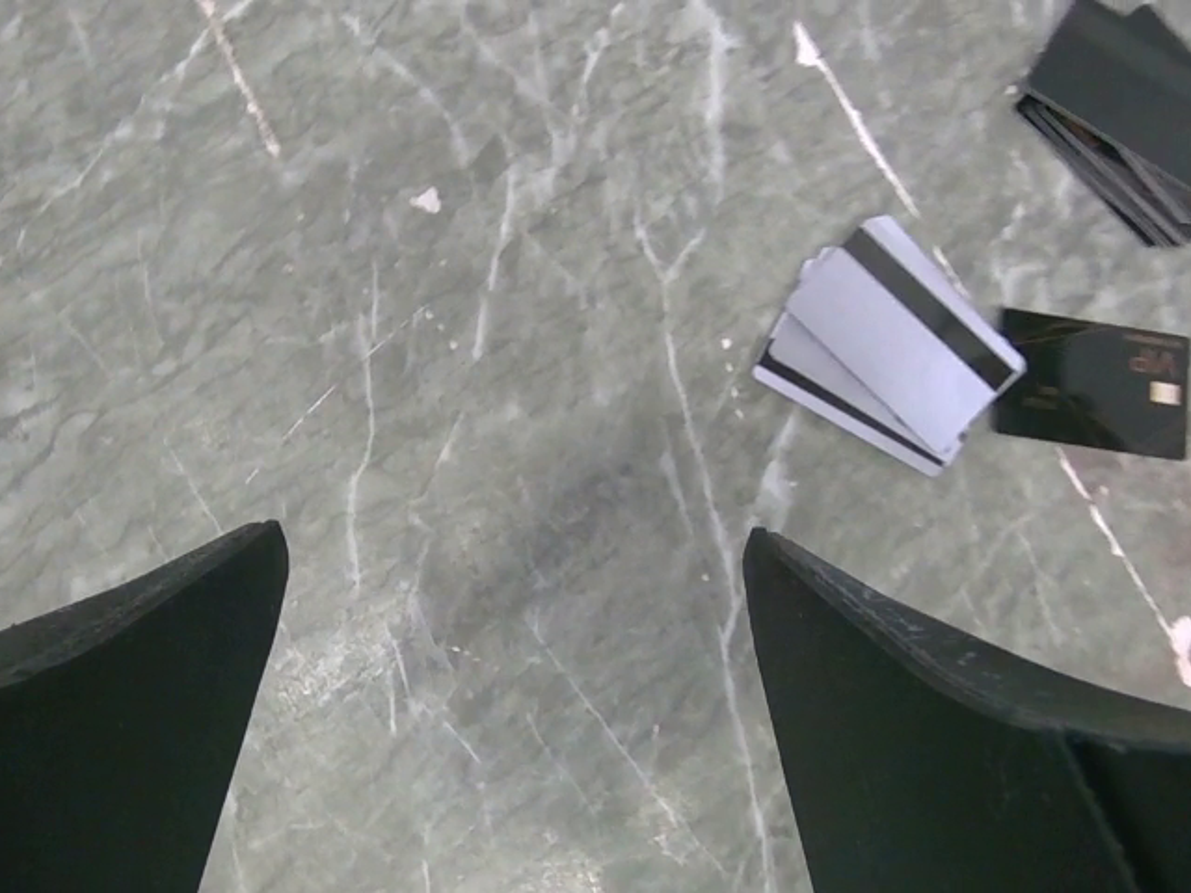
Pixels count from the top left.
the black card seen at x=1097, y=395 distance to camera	33.3 cm.
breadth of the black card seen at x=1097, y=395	7.2 cm.
